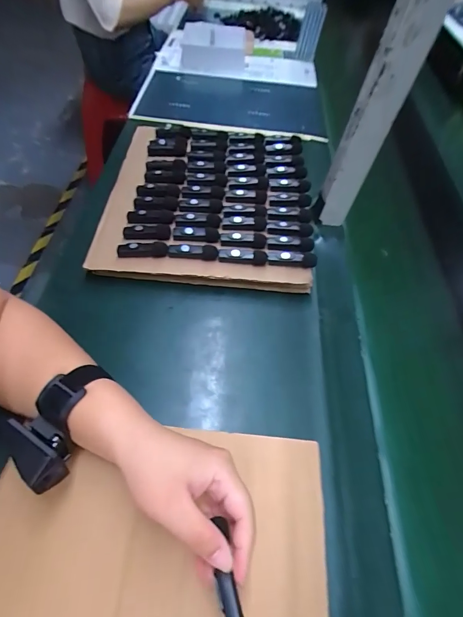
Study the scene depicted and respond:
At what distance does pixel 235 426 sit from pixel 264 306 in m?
0.159

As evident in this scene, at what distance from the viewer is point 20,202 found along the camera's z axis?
58.52 inches

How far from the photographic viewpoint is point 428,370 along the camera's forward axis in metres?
0.514

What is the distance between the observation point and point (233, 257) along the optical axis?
1.473ft

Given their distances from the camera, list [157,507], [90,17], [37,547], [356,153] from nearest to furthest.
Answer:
[157,507] < [37,547] < [356,153] < [90,17]

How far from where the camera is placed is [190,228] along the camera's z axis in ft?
1.517

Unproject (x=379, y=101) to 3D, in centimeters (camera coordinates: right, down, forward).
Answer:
(16.5, -22.9, 38.1)

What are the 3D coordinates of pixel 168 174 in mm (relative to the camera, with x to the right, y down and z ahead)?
(-98, -207, 531)

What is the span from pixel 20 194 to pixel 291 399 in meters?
1.628

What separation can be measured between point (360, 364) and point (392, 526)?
0.170 metres

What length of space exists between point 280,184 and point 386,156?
23.9cm

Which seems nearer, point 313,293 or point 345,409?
point 345,409

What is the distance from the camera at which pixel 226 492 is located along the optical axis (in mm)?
252

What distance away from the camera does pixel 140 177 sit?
585 millimetres

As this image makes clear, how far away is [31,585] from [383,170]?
2.413 feet

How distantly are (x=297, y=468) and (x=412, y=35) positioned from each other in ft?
1.429

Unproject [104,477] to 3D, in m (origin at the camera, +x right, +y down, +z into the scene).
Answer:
(-0.119, 0.158, 0.321)

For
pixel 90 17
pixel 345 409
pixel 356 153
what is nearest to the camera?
pixel 345 409

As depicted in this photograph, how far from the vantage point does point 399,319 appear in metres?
0.517

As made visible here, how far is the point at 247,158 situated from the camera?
0.564 m

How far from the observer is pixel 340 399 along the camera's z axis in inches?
15.42

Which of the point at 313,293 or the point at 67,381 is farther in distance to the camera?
the point at 313,293
